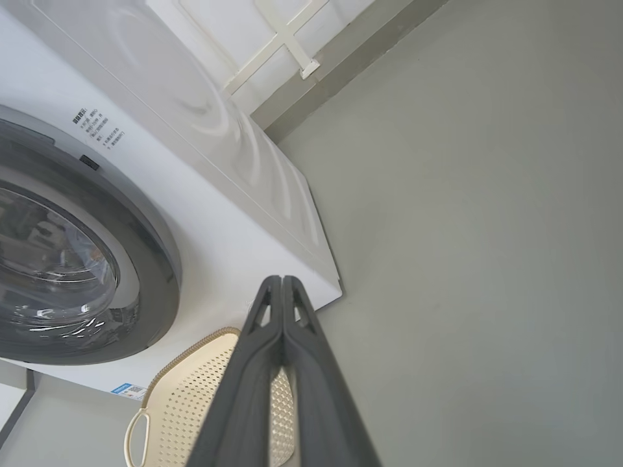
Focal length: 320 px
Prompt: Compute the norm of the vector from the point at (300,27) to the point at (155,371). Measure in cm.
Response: About 99.6 centimetres

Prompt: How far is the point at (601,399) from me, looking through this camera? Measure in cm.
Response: About 32.3 centimetres

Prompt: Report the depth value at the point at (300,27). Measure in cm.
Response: About 93.2 centimetres

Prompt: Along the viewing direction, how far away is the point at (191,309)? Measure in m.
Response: About 0.507 metres

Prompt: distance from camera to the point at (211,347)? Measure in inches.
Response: About 21.7 inches

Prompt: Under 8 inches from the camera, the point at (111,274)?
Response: Nope

